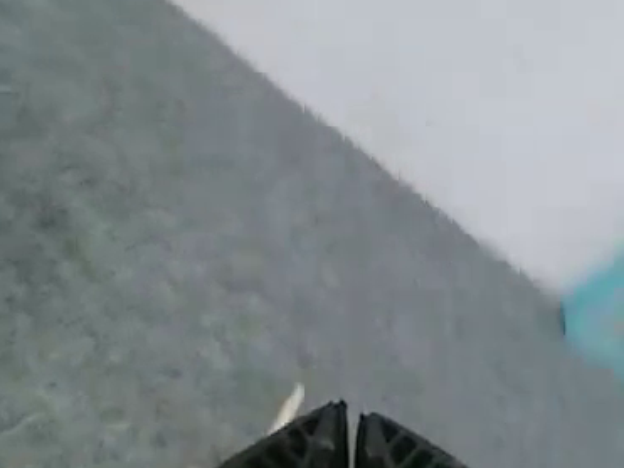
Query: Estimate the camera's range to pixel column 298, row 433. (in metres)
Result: 0.119 m
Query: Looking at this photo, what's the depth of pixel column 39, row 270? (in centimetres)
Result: 33.5 cm
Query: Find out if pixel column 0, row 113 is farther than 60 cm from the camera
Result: no
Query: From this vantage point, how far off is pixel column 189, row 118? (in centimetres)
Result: 42.6 cm
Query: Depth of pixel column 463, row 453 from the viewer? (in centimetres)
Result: 41.0 cm
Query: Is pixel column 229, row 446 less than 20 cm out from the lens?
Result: no
